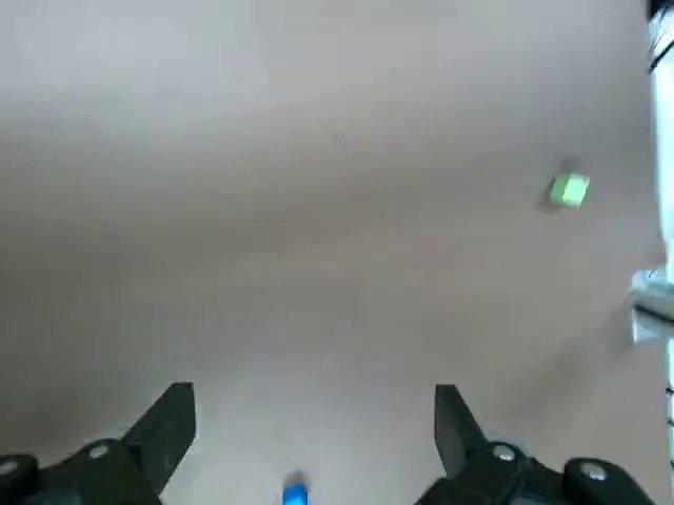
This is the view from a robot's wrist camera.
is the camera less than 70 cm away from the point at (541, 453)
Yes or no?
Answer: yes
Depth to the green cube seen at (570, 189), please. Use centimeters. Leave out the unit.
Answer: 37.6
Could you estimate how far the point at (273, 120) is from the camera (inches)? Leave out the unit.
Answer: 13.6
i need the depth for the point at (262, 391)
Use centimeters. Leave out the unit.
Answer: 39.1
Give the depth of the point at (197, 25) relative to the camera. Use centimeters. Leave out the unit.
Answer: 32.5
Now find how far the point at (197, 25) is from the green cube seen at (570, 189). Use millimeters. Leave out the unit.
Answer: 354
